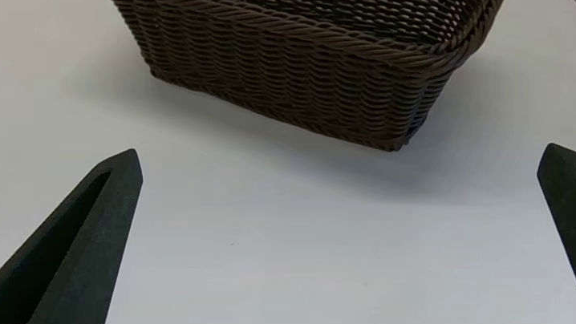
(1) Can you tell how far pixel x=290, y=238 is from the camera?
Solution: 0.327m
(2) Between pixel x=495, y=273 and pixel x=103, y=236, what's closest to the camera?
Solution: pixel x=103, y=236
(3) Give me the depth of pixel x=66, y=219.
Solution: 0.096m
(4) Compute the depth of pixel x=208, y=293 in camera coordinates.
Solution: 0.297m
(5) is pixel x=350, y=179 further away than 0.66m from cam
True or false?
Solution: false
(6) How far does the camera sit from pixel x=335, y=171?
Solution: 0.373m
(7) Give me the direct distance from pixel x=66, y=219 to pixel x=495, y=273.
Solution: 0.275m
